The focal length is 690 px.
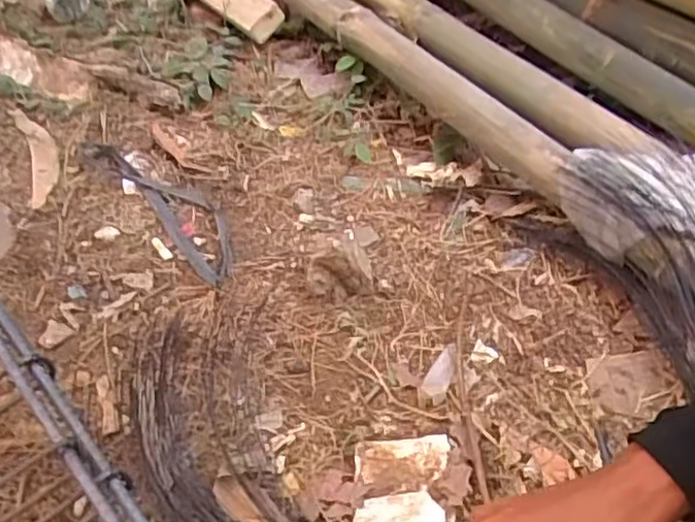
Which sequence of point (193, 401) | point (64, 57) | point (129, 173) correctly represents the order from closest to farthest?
point (193, 401) → point (129, 173) → point (64, 57)

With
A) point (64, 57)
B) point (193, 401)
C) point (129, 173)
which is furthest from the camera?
point (64, 57)

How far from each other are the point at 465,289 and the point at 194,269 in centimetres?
30.1

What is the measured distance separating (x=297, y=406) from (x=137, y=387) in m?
0.159

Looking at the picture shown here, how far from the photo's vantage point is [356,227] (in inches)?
31.86

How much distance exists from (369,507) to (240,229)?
1.150ft

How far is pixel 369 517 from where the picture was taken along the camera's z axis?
1.988 feet

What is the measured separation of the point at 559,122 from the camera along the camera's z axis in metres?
0.782

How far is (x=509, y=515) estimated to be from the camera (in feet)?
1.253

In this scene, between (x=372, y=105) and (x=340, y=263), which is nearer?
(x=340, y=263)

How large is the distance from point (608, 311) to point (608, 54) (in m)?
0.296

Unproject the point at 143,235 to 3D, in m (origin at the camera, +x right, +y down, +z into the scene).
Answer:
(-0.237, -0.029, 0.803)

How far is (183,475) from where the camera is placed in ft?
2.046

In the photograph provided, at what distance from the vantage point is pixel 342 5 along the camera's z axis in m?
0.896

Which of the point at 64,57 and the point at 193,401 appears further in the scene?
the point at 64,57

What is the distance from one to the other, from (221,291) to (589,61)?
0.494m

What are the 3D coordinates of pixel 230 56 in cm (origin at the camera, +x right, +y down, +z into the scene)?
(-16.3, -28.4, 95.8)

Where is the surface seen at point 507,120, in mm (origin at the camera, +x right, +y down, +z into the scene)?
(183, -160, 786)

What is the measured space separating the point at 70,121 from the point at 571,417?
2.299ft

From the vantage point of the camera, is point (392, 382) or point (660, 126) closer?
point (392, 382)

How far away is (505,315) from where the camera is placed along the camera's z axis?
2.401ft

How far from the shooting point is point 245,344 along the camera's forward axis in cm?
70.5

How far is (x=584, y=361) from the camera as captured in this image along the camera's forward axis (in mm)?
695
